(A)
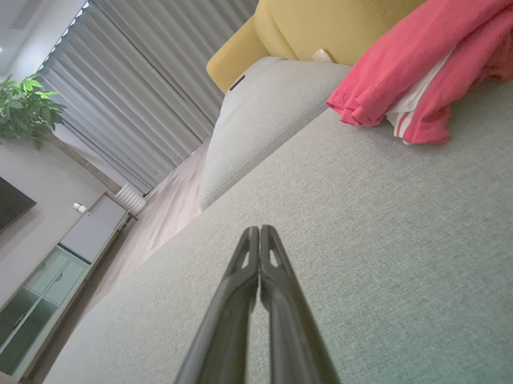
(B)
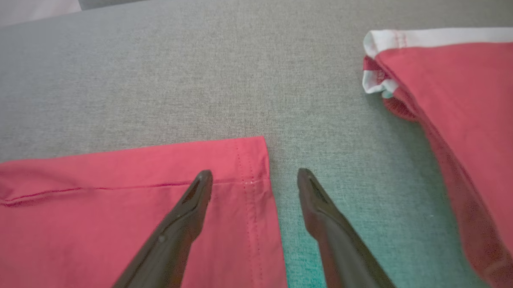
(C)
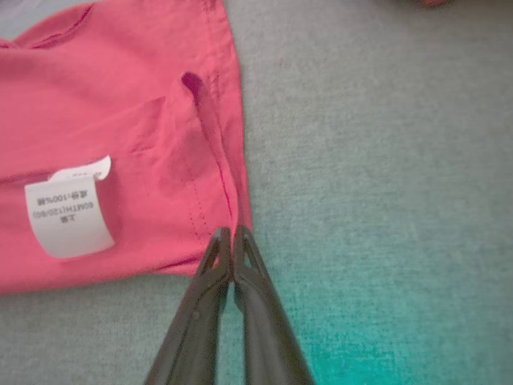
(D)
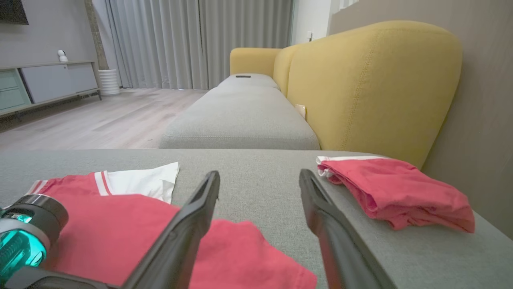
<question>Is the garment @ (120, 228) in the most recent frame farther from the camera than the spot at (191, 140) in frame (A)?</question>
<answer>no</answer>
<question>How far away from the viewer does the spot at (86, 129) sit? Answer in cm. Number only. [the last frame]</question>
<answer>162</answer>
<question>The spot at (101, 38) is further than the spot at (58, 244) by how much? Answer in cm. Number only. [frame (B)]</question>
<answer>9</answer>
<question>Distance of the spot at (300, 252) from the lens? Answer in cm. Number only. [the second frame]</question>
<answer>11</answer>
